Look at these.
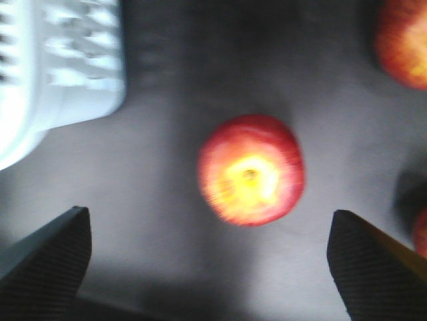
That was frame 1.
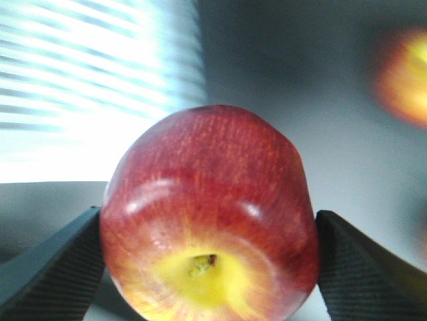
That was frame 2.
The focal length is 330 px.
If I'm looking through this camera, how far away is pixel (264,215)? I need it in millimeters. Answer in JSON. {"answer_mm": 94}
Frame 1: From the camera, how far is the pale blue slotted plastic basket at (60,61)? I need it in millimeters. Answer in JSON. {"answer_mm": 175}
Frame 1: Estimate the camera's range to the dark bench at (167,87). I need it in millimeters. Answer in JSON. {"answer_mm": 293}
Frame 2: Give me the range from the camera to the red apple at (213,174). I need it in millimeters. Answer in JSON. {"answer_mm": 96}
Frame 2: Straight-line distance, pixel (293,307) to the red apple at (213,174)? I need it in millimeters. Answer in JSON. {"answer_mm": 51}
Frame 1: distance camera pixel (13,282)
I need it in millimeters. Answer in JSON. {"answer_mm": 74}
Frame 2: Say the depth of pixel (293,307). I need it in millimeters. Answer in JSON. {"answer_mm": 106}
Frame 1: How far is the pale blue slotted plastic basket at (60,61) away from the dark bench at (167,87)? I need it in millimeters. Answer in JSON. {"answer_mm": 124}
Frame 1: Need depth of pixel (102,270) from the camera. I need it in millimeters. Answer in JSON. {"answer_mm": 321}
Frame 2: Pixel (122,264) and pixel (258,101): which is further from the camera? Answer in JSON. {"answer": "pixel (258,101)"}
